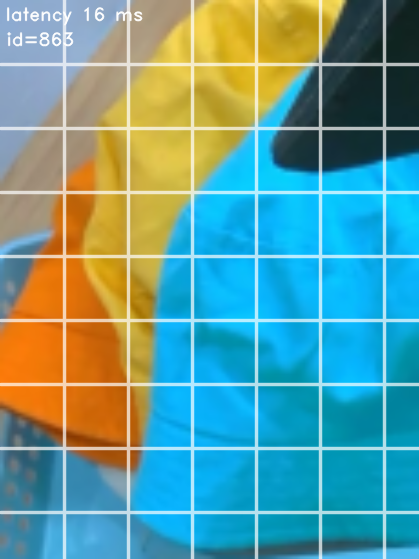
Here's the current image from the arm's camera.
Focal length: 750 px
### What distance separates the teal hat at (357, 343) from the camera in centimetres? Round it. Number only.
26

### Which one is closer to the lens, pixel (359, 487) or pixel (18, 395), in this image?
pixel (359, 487)

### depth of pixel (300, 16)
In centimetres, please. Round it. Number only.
31

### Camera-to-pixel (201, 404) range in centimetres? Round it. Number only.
29

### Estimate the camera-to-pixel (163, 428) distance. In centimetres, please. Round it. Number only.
30

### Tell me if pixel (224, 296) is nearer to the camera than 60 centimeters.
yep

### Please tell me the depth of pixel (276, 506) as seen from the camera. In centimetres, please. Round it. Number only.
29

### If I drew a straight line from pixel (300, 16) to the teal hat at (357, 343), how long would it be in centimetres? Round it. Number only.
14

